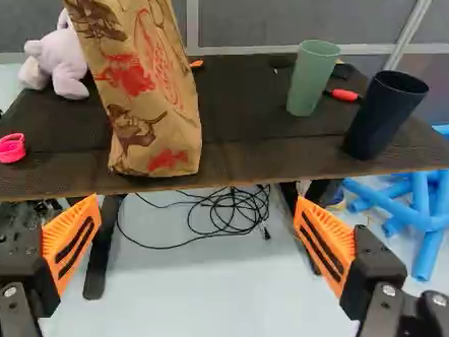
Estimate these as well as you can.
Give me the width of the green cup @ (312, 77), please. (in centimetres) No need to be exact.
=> That'd be about 8 cm.
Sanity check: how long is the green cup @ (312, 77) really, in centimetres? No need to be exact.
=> I'd put the green cup @ (312, 77) at 18 cm.
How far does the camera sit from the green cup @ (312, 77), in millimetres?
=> I'd estimate 556 mm.
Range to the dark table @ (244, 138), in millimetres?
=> I'd estimate 570 mm.
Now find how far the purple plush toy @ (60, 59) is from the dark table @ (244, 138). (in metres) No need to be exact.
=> Close to 0.52 m.
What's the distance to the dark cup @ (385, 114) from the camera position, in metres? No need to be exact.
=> It's roughly 0.45 m from the lens.
